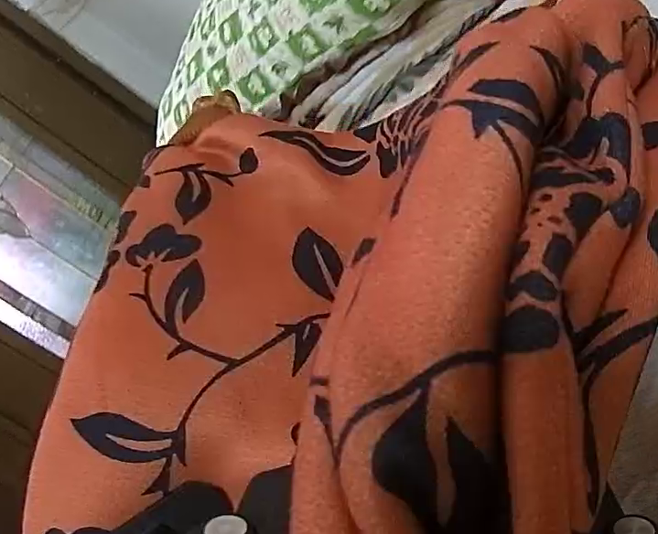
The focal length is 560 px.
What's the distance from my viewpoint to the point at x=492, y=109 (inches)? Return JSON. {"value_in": 3.6}
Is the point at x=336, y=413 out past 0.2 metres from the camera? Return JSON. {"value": false}
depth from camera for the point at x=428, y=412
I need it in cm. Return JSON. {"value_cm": 7.1}
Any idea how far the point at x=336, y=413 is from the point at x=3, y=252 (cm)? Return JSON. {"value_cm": 118.4}
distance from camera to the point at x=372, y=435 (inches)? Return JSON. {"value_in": 2.8}
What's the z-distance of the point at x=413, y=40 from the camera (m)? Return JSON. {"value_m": 0.558}
